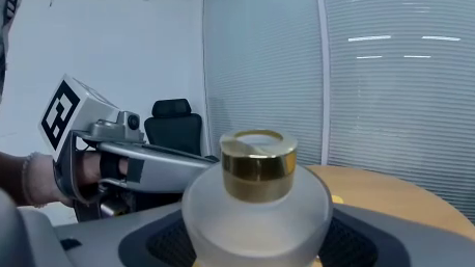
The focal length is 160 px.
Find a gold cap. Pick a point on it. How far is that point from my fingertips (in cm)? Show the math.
Where the fingertips would meet: at (247, 195), depth ≈ 10.7 cm
Gold cap: at (258, 160), depth ≈ 5.5 cm
Ahead = object depth − fingertip depth = 5.5 − 10.7 = -5.2 cm
Right of the fingertips ≈ 0.7 cm
Down from the fingertips ≈ -3.9 cm
Distance = √(ahead² + right² + down²) = √((-5.2)² + 0.7² + (-3.9)²) = 6.5 cm
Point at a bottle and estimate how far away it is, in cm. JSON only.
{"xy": [256, 213], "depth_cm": 5.7}
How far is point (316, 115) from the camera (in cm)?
88.1
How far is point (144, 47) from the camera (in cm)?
115.9
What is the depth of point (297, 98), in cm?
93.4
